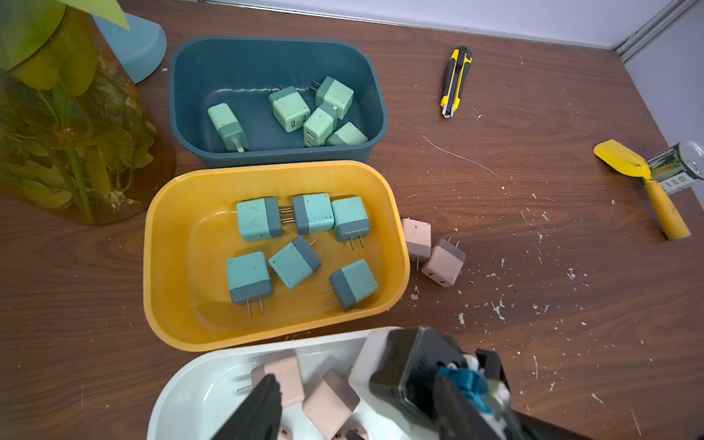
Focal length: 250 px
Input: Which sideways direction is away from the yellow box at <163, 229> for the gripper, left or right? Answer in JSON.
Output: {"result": "right"}
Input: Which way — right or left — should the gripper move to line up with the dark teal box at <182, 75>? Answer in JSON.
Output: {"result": "left"}
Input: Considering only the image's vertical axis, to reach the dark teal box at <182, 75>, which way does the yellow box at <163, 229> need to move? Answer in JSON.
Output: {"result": "up"}
